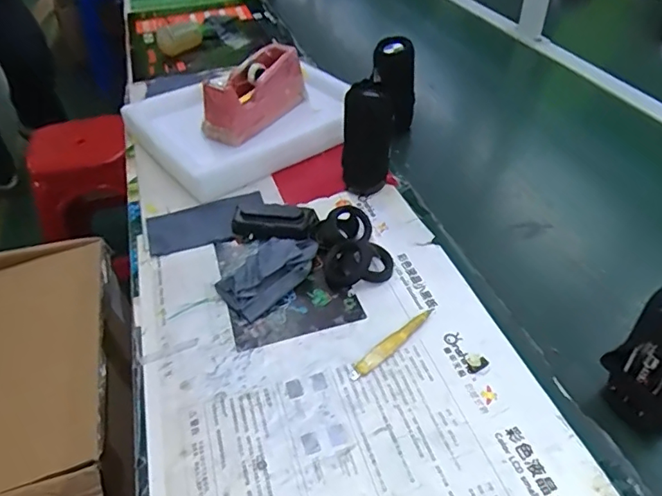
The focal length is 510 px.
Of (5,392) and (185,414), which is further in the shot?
(5,392)

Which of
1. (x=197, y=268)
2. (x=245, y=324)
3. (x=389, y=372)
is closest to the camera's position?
(x=389, y=372)

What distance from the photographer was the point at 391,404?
48.7 cm

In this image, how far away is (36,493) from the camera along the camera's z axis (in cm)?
49.0

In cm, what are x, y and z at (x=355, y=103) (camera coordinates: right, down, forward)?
(3.2, -19.4, 68.2)

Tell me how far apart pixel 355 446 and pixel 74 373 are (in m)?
0.69

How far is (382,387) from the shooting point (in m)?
0.50

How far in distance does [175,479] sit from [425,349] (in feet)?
0.88

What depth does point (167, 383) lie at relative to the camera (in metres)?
0.51

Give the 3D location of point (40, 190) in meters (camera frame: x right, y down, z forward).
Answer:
(-0.944, -0.187, 1.650)

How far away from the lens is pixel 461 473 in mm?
432

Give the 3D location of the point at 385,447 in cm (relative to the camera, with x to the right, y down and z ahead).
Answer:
(4.9, 17.8, 45.4)

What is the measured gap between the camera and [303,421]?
0.48 m

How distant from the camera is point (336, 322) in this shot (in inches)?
22.25

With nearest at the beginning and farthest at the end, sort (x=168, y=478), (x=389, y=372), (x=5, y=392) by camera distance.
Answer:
(x=168, y=478) → (x=389, y=372) → (x=5, y=392)

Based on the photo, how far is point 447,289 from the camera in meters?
0.59

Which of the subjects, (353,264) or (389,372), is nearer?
(389,372)

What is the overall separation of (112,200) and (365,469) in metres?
1.58

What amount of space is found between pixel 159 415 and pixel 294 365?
0.14 m

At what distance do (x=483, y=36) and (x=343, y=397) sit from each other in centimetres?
151.2

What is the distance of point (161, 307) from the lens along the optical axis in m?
0.59

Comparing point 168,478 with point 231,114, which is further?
point 231,114

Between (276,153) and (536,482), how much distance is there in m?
0.56
